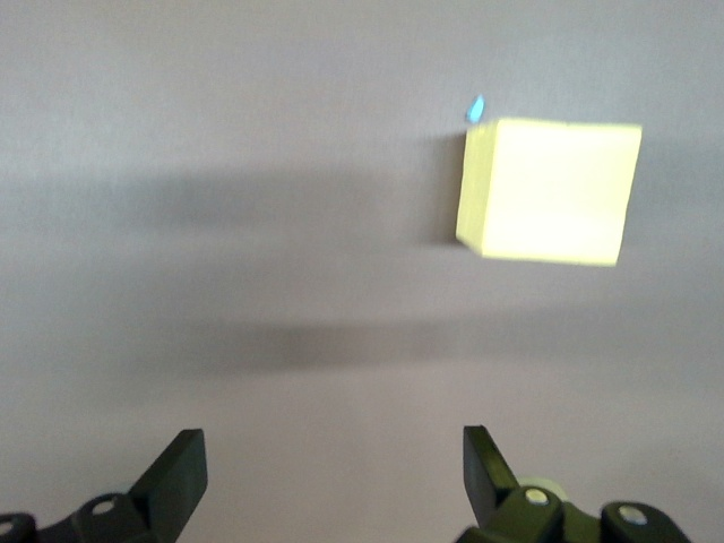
pixel (x=427, y=446)-pixel (x=557, y=177) closer to camera - pixel (x=557, y=177)
viewer distance to pixel (x=160, y=178) - 9.9 inches
distance pixel (x=162, y=441) to the yellow block near (x=549, y=190) - 11.0 inches
